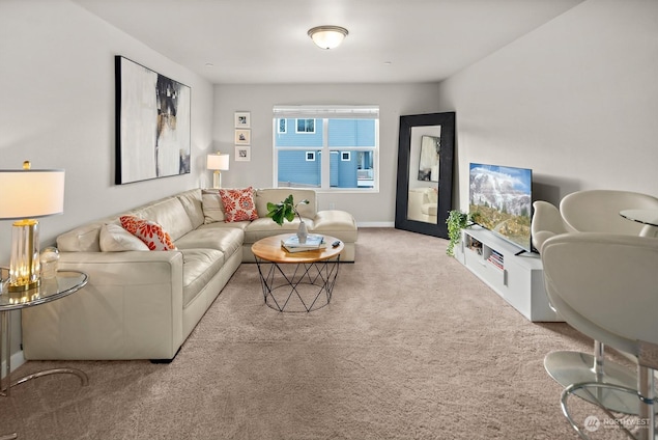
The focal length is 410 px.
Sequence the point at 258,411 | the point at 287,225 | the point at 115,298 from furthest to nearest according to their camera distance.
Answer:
the point at 287,225 → the point at 115,298 → the point at 258,411

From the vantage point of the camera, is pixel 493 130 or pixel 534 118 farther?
pixel 493 130

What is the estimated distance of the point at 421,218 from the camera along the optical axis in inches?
261

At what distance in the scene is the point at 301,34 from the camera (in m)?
4.05

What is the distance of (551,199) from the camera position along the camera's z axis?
144 inches

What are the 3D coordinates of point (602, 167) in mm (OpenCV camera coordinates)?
(2004, -383, 3033)

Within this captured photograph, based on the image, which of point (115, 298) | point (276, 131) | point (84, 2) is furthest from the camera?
point (276, 131)

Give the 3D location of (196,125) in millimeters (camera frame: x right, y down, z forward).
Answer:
(-1944, -1390, 6079)

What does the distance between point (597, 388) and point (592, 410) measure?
227 mm

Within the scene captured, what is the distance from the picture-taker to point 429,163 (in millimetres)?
6558

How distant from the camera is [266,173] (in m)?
7.16

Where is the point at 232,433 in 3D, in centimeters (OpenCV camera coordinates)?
(-43, 94, 183)

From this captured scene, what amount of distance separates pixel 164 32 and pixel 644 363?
4.30 meters

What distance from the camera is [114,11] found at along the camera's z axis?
3.33 meters

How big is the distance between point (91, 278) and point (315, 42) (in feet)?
9.13

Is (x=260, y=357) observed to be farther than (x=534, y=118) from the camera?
No

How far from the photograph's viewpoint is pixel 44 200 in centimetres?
201

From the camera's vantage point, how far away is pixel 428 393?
2.13 metres

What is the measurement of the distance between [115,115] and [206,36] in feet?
3.89

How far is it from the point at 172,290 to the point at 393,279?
233 cm

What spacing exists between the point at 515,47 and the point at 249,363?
3.99 meters

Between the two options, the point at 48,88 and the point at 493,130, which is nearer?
the point at 48,88

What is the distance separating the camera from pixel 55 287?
2115mm
